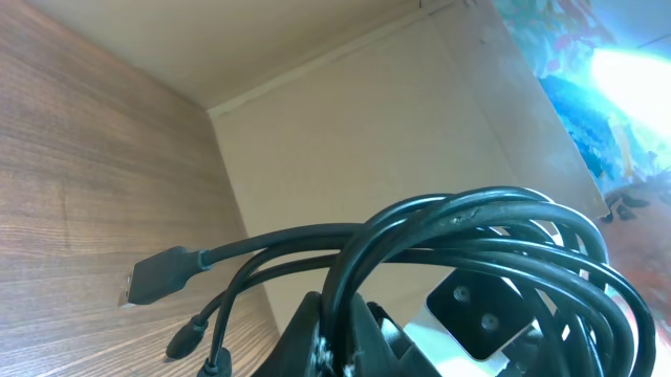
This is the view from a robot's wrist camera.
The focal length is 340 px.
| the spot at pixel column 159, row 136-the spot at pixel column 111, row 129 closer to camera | spot at pixel column 111, row 129 |
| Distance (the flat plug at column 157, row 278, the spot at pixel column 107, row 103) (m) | 0.600 |
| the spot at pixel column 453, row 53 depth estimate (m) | 0.832 |
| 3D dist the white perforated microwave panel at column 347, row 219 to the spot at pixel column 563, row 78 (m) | not in this picture |
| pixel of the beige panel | column 346, row 136 |
